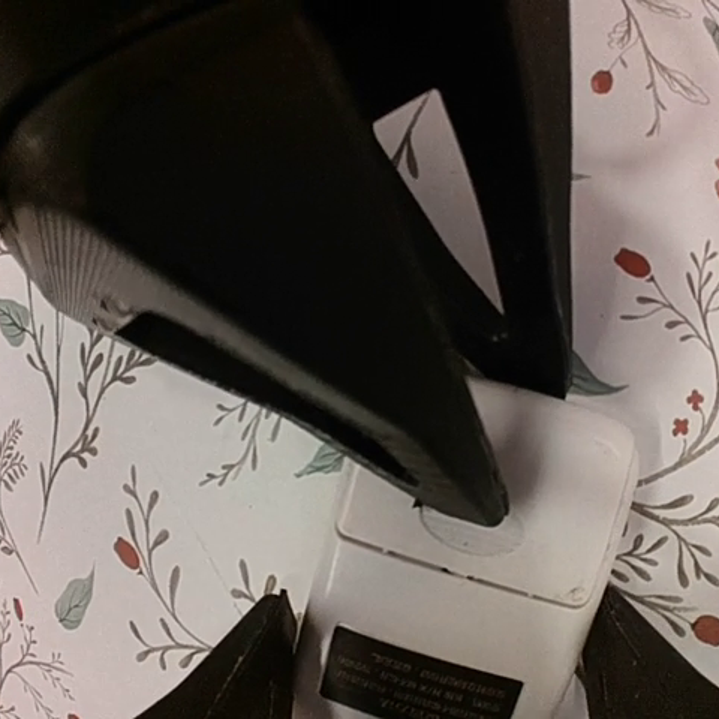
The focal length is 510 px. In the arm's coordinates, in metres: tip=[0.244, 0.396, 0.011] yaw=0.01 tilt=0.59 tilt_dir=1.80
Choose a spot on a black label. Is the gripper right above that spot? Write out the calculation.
Black label: pixel (423, 679)
Where the gripper would land: (438, 620)
Gap right in the image ≈ -0.002 m
Gap up in the image ≈ -0.008 m
Image right, in the arm's axes = (cos(yaw), sin(yaw)) = (cos(0.01), sin(0.01)) = (1.000, 0.010)
Image up, in the arm's axes = (-sin(yaw), cos(yaw)) = (-0.010, 1.000)
Move = gap right * image right + gap up * image up = -0.002 * (1.000, 0.010) + (-0.008) * (-0.010, 1.000) = (-0.002, -0.008) m
New position = tip + move = (0.244, 0.396) + (-0.002, -0.008) = (0.242, 0.388) m
Length of the move = sqrt((-0.002)^2 + (-0.008)^2) = 0.008 m
Lined up (within 0.02 m)? 0.008 < 0.02, so yes
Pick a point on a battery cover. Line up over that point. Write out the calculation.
Battery cover: pixel (550, 480)
Where the gripper would land: (438, 620)
Gap right in the image ≈ 0.021 m
Gap up in the image ≈ 0.030 m
Image right, in the arm's axes = (cos(yaw), sin(yaw)) = (cos(0.01), sin(0.01)) = (1.000, 0.010)
Image up, in the arm's axes = (-sin(yaw), cos(yaw)) = (-0.010, 1.000)
Move = gap right * image right + gap up * image up = 0.021 * (1.000, 0.010) + 0.030 * (-0.010, 1.000) = (0.021, 0.030) m
New position = tip + move = (0.244, 0.396) + (0.021, 0.030) = (0.265, 0.426) m
Length of the move = sqrt(0.021^2 + 0.030^2) = 0.037 m
Already lined up (within 0.02 m)? 0.037 >= 0.02, so no
